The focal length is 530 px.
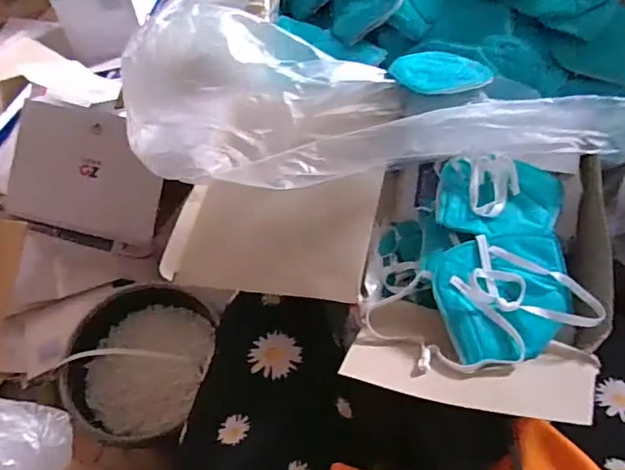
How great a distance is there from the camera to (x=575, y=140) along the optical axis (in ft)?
1.697

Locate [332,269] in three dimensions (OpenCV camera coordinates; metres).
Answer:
(0.018, 0.031, 0.486)

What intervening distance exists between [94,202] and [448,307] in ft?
2.421

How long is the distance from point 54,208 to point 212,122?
1.841 ft

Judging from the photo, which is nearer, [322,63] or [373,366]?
[373,366]

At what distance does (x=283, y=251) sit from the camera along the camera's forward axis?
516 millimetres

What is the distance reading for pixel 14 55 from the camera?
1178 millimetres

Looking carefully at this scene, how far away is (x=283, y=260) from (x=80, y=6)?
44.45 inches

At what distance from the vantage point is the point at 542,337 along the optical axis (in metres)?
0.426

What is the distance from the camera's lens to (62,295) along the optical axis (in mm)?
1021

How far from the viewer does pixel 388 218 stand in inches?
22.59

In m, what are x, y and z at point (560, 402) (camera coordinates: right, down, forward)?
(0.174, 0.118, 0.376)

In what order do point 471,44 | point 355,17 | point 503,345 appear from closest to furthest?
point 503,345, point 471,44, point 355,17

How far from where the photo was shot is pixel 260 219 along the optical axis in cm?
53.5

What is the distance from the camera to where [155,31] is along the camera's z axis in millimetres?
509

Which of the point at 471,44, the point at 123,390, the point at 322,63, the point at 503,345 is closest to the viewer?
the point at 503,345

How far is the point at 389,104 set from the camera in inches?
22.20

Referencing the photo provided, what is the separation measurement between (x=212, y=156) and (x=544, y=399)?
1.166ft

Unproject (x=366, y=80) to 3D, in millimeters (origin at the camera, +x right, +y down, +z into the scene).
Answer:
(56, -160, 556)

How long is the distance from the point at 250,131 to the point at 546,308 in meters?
0.308

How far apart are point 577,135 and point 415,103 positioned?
0.160m

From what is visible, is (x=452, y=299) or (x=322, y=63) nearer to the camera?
(x=452, y=299)

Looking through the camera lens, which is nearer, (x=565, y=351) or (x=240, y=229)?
(x=565, y=351)
